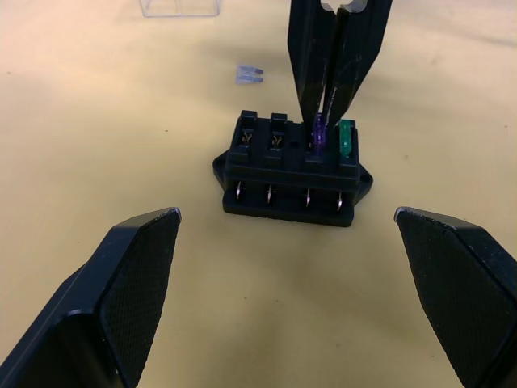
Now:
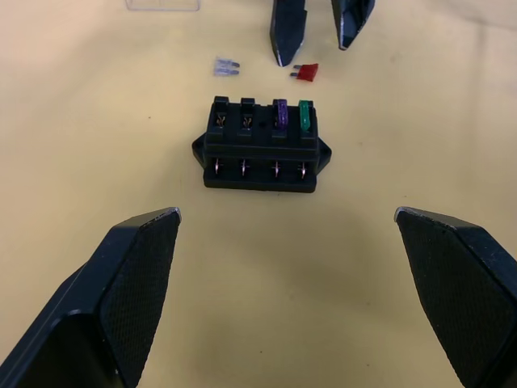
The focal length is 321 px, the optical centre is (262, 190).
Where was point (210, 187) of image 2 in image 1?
[230, 213]
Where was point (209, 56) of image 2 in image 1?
[231, 63]
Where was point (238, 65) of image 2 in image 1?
[262, 72]
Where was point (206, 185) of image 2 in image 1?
[225, 210]
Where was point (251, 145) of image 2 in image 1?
[280, 169]
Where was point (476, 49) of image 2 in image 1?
out of view
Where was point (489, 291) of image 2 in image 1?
on the gripper
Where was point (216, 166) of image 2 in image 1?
[238, 191]
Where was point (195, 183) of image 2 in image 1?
[212, 207]
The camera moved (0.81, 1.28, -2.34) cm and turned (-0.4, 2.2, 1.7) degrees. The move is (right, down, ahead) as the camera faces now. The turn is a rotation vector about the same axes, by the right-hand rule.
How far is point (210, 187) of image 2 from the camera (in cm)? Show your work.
In image 1: (230, 213)
Lens distortion: small
Corrected for the turn = (230, 213) rotated by (0.4, -2.2, -1.7) degrees = (218, 212)
Shift in y = 212 - 187 = 25 px
Pixels from centre = 212 - 190 = 22 px
Depth = (focal length * move down - pixels from centre * move ahead) / shift = (321 * 1.28 - 22 * (-2.34)) / 25 = (410.88 - (-51.48)) / 25 = 462.36 / 25 = 18.5 cm
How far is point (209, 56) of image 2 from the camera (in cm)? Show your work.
In image 1: (231, 63)
Lens distortion: small
Corrected for the turn = (231, 63) rotated by (0.4, -2.2, -1.7) degrees = (215, 61)
Shift in x = 215 - 209 = 6 px, too small to triangulate
Depth ~ 25.3 cm
